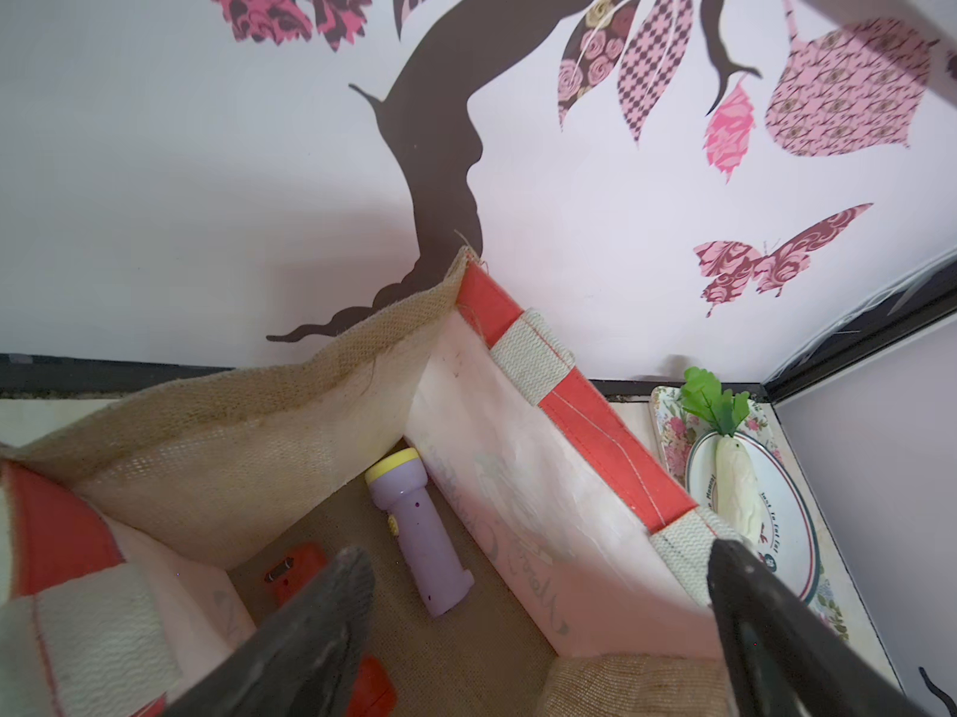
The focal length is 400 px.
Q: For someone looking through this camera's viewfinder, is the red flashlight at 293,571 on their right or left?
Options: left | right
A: left
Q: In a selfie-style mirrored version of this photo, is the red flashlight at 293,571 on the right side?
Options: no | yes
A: yes
